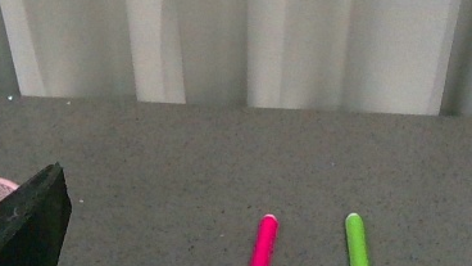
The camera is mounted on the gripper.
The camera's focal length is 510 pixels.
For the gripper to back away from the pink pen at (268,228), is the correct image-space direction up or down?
Up

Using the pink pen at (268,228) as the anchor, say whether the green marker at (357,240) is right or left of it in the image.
Right

